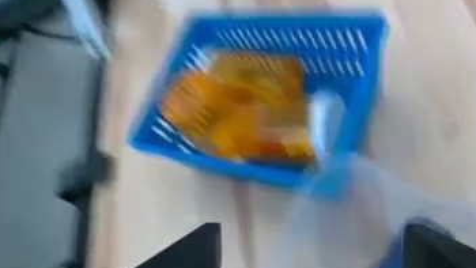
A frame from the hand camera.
| the basket near 335,40 depth (from camera) (centimeters) | 28.5 |
| the basket near 335,40 left or right of hand | right |
